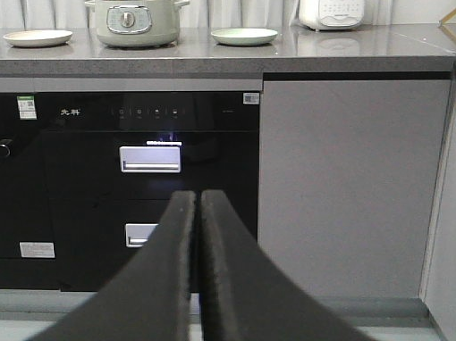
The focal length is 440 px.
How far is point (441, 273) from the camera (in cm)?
117.2
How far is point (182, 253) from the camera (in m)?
0.09
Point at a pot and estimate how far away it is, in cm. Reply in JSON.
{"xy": [126, 21], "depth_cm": 117.5}
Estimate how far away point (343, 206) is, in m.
1.22
